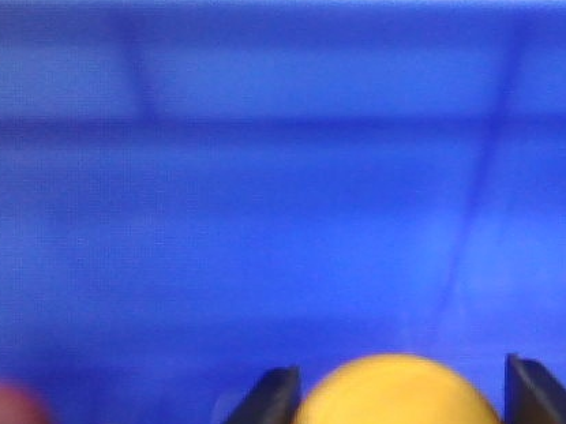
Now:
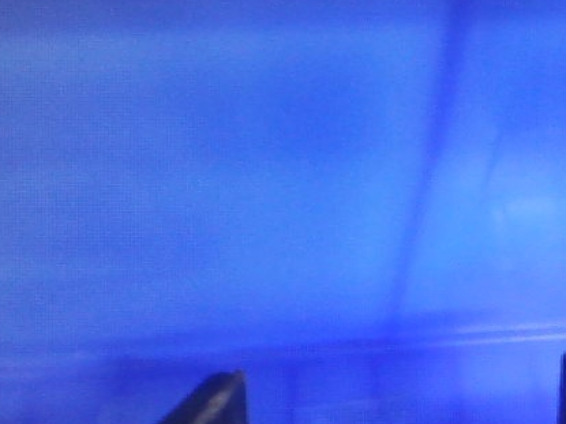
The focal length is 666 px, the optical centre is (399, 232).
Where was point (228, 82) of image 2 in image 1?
[361, 172]
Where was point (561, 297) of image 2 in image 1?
[554, 323]
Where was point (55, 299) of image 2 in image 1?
[208, 309]
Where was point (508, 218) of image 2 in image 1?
[516, 260]
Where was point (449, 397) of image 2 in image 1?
hidden
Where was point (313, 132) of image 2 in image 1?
[401, 201]
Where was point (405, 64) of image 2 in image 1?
[460, 164]
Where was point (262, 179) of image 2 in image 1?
[366, 228]
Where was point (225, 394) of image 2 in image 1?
on the gripper
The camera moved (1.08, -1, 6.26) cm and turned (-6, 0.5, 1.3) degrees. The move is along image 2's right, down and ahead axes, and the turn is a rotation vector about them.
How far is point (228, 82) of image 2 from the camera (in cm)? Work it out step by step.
Same point in image 1: (361, 172)
Lens distortion: small
With the camera's turn undone = (361, 172) rotated by (6, -0.5, -1.3) degrees = (352, 102)
Shift in x = 352 − 228 = 124 px
Pixels from centre = 352 − 399 = -47 px
Depth = (focal length × move right − pixels from centre × move ahead) ÷ shift = (666 × 1.08 − (-47) × 6.26) ÷ 124 = (719.28 − (-294.22)) ÷ 124 = 1013.5 ÷ 124 = 8.2 cm
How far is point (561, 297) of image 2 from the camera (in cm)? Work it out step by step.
Same point in image 1: (554, 323)
Lens distortion: small
With the camera's turn undone = (554, 323) rotated by (6, -0.5, -1.3) degrees = (548, 249)
Shift in y = 249 − 297 = -48 px
Pixels from centre = 249 − 232 = 17 px
Depth = (focal length × move down − pixels from centre × move ahead) ÷ shift = (666 × (-1) − 17 × 6.26) ÷ (-48) = (-666 − 106.42) ÷ (-48) = -772.42 ÷ (-48) = 16.1 cm
